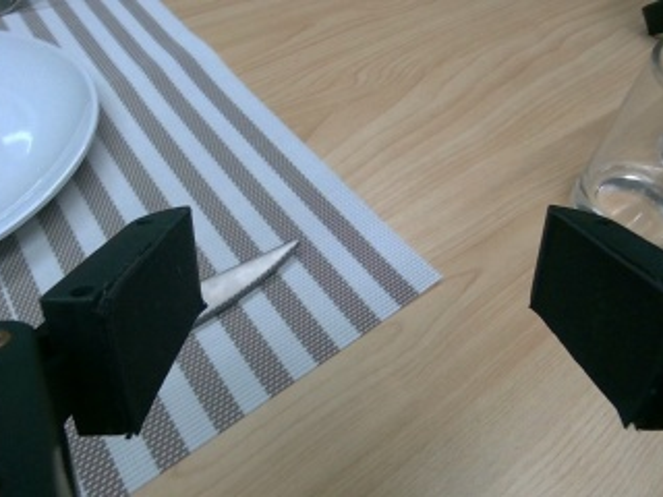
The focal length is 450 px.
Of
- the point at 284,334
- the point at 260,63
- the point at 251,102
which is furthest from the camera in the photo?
the point at 260,63

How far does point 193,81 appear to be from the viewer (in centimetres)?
29.4

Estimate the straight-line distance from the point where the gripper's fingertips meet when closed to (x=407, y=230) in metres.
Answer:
0.12

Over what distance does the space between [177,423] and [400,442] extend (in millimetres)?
85

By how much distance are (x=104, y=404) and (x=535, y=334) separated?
0.588ft

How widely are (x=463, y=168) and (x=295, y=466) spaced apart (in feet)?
0.59

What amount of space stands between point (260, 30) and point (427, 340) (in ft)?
0.87

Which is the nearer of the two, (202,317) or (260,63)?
(202,317)

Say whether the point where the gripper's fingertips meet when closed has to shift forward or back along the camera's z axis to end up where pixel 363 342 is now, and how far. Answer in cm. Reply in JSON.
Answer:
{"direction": "forward", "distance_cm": 8.4}

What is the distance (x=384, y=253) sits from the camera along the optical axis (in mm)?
220

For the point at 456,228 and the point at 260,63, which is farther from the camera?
the point at 260,63

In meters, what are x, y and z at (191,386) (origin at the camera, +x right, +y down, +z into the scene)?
(-0.055, 0.054, 0.178)

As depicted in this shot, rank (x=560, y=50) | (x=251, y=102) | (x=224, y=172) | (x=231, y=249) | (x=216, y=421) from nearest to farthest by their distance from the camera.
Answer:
(x=216, y=421)
(x=231, y=249)
(x=224, y=172)
(x=251, y=102)
(x=560, y=50)

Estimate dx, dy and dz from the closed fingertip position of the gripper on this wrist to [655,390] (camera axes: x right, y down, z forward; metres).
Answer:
(0.044, 0.027, -0.038)

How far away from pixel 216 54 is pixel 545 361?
280mm

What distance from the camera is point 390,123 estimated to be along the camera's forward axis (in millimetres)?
278

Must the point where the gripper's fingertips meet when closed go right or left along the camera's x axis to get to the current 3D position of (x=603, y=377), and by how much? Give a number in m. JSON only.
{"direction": "right", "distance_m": 0.042}

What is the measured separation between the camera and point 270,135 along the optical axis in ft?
0.87

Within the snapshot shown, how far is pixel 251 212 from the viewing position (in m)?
0.23

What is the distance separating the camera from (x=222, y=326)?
0.19m

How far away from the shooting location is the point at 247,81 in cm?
29.8

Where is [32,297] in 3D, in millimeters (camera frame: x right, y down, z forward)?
(-131, 21, 198)

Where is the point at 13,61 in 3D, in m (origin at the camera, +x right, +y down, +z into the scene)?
(-0.197, -0.117, 0.282)

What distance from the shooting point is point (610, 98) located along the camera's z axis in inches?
11.96

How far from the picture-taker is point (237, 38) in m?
0.33

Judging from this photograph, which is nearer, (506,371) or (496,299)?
(506,371)
